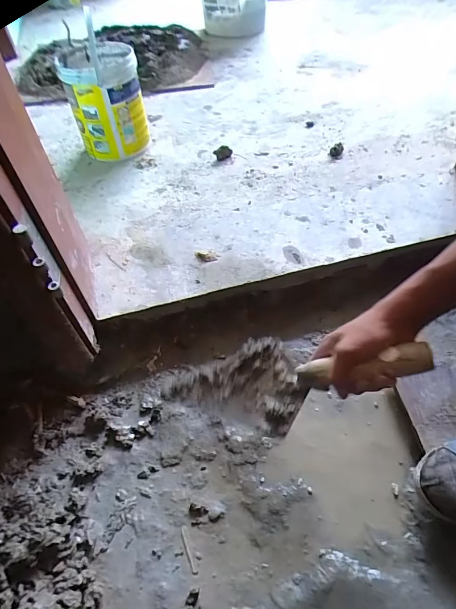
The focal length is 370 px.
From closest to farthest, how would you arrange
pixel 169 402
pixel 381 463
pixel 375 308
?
pixel 375 308 → pixel 381 463 → pixel 169 402

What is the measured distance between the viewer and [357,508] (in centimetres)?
48.6

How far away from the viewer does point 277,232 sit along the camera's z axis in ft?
2.357

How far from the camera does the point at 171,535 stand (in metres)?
0.476

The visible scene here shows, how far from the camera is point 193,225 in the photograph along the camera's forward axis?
749mm

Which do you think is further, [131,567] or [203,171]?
[203,171]

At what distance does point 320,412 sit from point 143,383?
0.285 m

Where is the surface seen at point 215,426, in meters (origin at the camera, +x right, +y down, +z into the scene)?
(-0.018, 0.183, 0.558)

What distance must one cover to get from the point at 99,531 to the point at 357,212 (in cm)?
69.4

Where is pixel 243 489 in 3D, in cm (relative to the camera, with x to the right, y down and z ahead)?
(2.1, 25.1, 50.4)

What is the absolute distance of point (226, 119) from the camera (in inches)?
40.43

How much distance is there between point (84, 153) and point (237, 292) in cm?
61.6

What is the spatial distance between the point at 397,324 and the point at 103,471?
0.435 metres

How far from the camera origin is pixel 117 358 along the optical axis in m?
0.632

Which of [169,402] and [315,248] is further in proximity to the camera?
[315,248]

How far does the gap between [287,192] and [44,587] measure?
76.7 cm

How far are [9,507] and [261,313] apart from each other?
1.550 feet

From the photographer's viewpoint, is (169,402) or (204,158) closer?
(169,402)

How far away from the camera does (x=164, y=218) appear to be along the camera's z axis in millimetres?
772

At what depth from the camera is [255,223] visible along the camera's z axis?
73.6 cm

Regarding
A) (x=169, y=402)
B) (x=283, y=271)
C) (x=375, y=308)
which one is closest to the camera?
(x=375, y=308)

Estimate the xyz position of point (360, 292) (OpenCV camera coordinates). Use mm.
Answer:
(254, -22, 712)

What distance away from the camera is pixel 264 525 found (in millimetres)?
476
